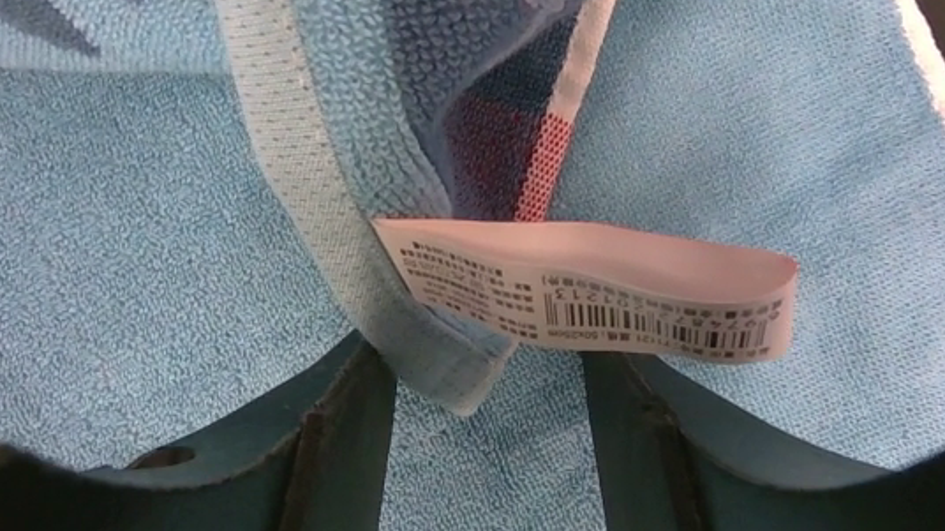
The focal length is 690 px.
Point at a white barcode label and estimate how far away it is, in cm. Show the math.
Position in the image: (558, 286)
Edges: (398, 270), (791, 305)
Apparent size = √((791 − 398)² + (305 − 270)²) = 395 px
True size ≈ 5.2 cm
Depth = focal length × true size ÷ apparent size = 690 × 5.2 ÷ 395 = 9.1 cm
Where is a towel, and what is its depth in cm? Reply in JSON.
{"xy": [409, 23], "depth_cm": 8.1}
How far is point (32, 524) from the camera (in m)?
0.04
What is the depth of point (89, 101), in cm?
15.8
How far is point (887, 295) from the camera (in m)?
0.15
